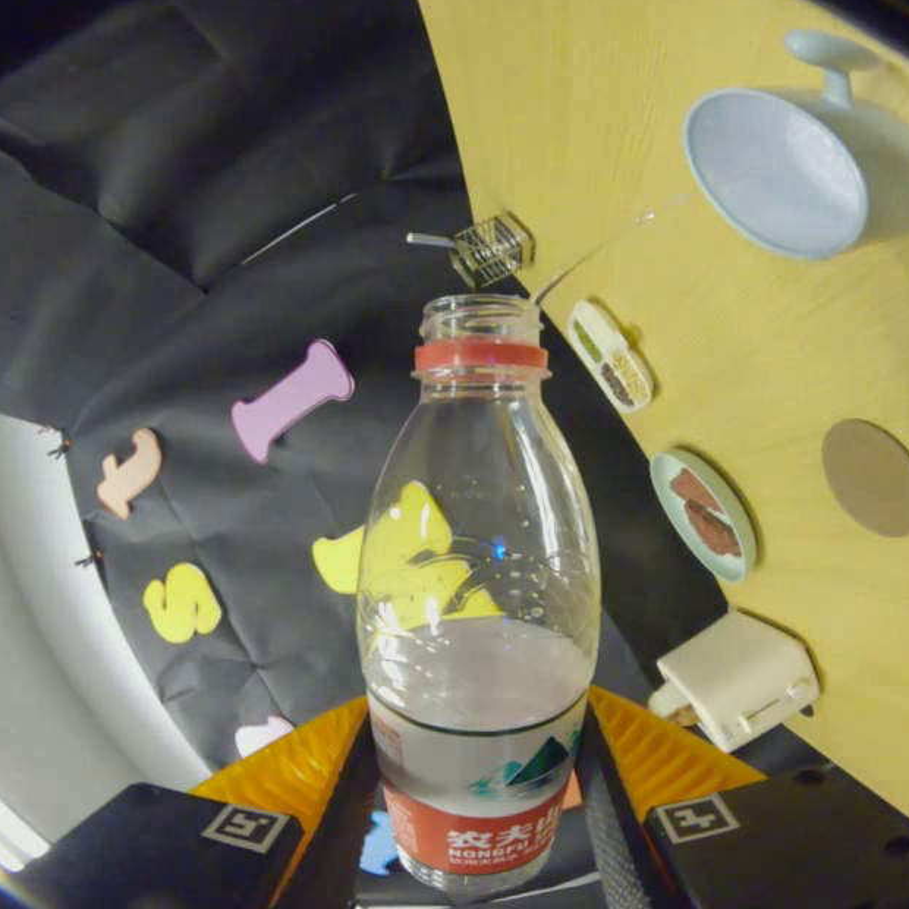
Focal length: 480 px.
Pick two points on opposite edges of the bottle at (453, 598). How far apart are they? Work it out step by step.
Physical size ≈ 5.5 cm
Edges: (358, 598), (598, 598)
Size in the image = 598 - 358 = 240 px
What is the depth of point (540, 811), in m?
0.10
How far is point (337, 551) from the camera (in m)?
0.90
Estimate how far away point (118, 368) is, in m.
1.05
